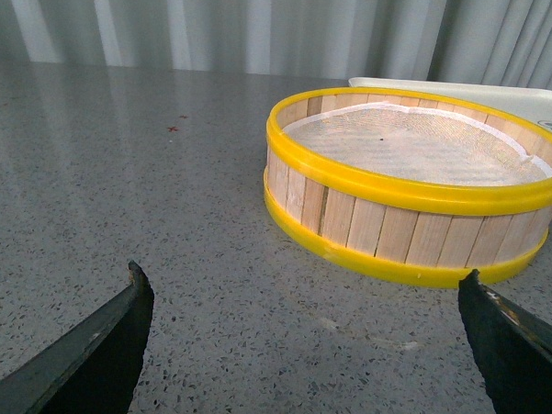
* **distance to the spot at [58, 59] minus distance to the spot at [314, 258] (inches):** 19
* **distance to the spot at [79, 224] minus distance to the spot at [355, 348] (inches):** 3
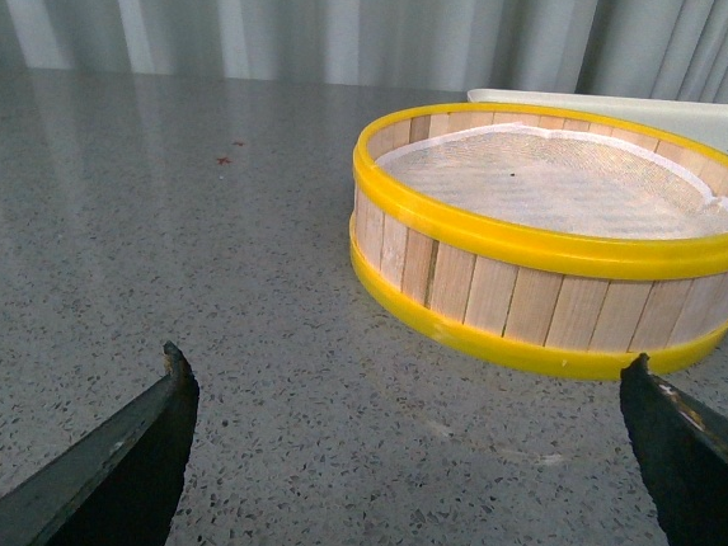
* **distance to the spot at [679, 250] minus distance to the spot at [188, 494] (inches):** 1
* **distance to the spot at [186, 212] minus distance to the spot at [546, 391] (inches):** 5
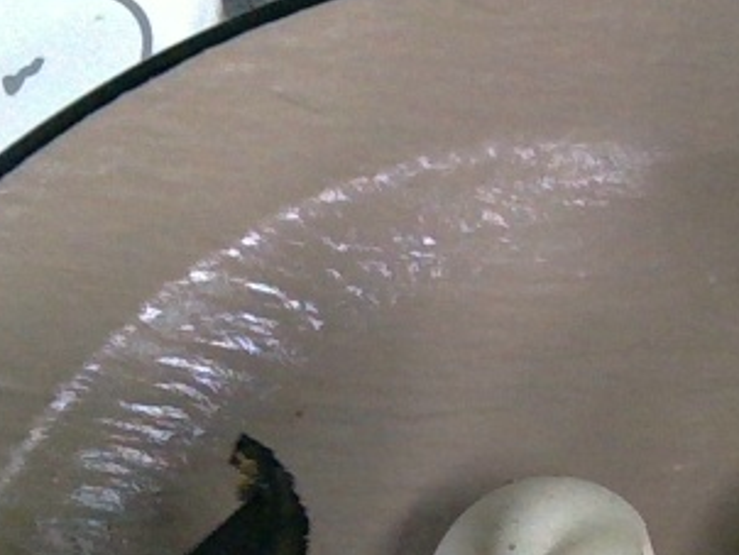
* **distance to the spot at [123, 6] minus distance to the spot at [657, 113] (inches):** 4
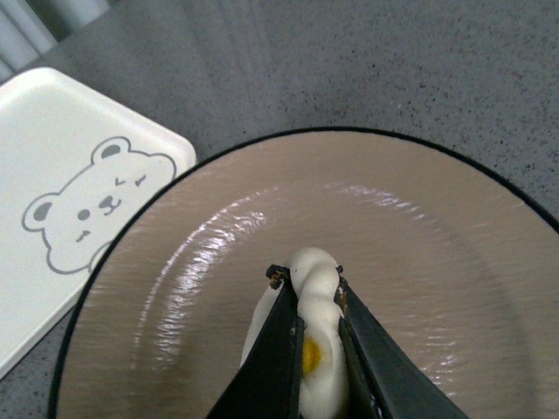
* **distance to the spot at [27, 190] minus distance to the spot at [530, 113] (inches):** 2
